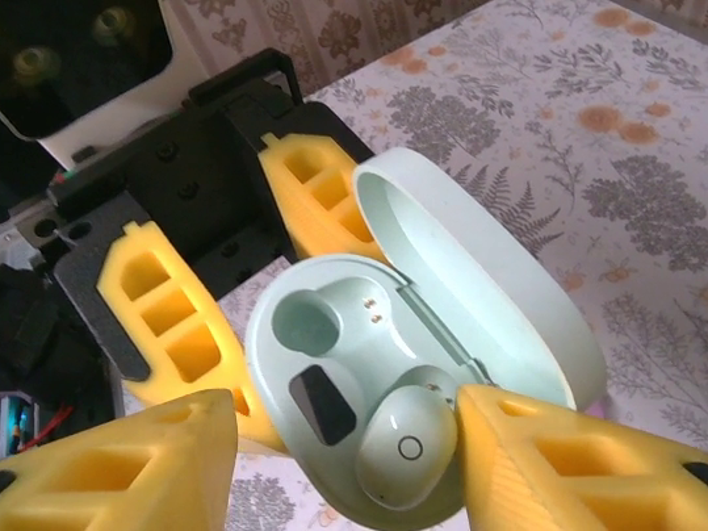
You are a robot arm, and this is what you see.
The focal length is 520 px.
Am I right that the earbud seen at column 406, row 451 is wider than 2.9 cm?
no
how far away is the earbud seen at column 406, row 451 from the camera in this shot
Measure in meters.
Its depth is about 0.086 m.
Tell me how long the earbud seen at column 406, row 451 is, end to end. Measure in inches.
0.9 in or so.
